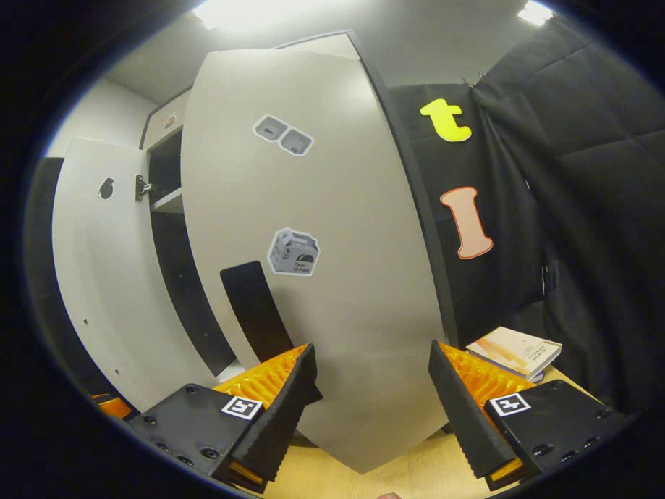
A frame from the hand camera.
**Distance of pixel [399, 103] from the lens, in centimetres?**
78.3 centimetres

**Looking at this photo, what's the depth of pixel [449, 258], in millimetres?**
745 millimetres

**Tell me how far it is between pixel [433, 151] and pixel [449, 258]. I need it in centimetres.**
47.9 centimetres

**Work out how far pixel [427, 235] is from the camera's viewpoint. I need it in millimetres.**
265 millimetres

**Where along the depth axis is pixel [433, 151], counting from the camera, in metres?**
0.760 metres

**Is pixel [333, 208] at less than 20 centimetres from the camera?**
no

